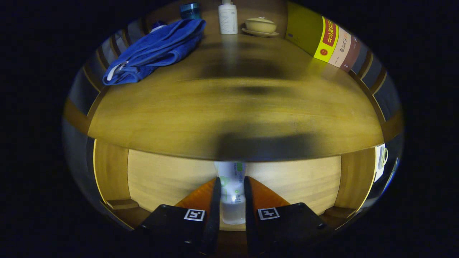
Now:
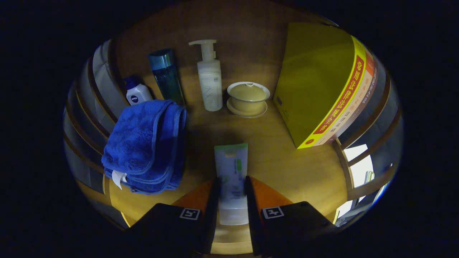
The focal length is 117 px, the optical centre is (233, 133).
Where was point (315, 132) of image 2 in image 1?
[323, 40]
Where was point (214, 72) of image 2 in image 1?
[231, 8]
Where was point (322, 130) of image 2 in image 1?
[330, 42]
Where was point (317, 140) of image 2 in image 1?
[331, 55]
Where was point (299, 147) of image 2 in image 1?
[315, 56]
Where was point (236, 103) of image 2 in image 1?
[249, 25]
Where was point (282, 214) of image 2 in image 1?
on the gripper
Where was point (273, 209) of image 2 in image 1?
on the gripper
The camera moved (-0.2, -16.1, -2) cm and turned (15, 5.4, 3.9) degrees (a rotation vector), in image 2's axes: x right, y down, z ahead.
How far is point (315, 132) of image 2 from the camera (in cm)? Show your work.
Same point in image 1: (323, 40)
Lens distortion: too large to triangulate
Estimated depth ≈ 15.6 cm
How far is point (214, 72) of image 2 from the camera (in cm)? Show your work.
Same point in image 1: (231, 8)
Lens distortion: too large to triangulate
Estimated depth ≈ 19.1 cm
